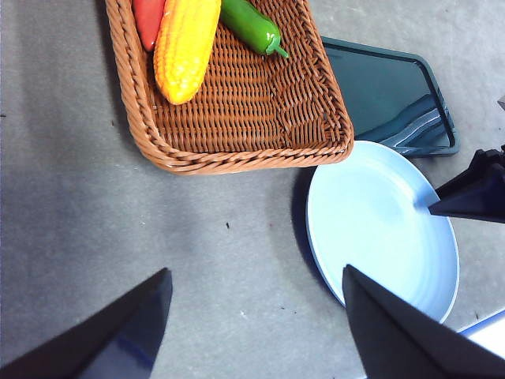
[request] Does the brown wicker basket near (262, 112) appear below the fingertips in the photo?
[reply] no
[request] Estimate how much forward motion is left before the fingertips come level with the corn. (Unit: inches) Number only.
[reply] 8.4
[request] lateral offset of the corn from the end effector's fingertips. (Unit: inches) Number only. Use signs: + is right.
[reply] -2.3
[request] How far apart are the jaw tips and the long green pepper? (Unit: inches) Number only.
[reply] 11.7
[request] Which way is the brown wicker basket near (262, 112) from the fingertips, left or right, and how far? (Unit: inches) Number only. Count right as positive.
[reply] +0.1
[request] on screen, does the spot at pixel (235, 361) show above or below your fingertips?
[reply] below
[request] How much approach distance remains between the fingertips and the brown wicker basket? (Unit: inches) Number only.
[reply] 10.3
